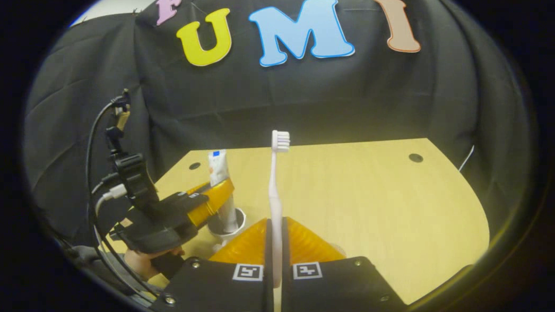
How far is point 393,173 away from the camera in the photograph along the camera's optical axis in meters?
0.435

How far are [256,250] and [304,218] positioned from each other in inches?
12.39

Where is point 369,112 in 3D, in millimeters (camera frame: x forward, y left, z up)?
(556, -349, 184)

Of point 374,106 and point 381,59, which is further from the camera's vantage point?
point 374,106

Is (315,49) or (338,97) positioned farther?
(338,97)

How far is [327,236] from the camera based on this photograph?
12.53 inches

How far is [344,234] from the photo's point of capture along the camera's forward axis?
313 mm

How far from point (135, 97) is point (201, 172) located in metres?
0.763

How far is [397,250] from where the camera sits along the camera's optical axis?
22.7 centimetres

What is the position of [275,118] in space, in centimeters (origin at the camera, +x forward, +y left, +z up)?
(71.9, 0.8, 18.3)

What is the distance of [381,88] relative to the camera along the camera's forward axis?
18.92 inches

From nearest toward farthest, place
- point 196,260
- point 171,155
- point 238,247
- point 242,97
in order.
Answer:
point 196,260 < point 238,247 < point 242,97 < point 171,155

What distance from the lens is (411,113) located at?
1.609ft

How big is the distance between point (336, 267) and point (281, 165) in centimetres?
55.0

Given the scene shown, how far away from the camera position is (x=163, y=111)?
0.833 m

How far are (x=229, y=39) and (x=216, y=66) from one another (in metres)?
0.162

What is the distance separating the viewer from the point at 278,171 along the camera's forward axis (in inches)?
23.10

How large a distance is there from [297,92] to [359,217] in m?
0.534

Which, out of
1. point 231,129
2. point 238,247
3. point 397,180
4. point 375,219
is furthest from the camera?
point 231,129

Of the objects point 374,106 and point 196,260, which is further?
point 374,106

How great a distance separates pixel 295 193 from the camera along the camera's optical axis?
18.55 inches

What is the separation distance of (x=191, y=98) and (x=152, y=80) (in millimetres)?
347

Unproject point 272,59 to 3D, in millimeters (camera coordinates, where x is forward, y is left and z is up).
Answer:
(566, 17, 425)
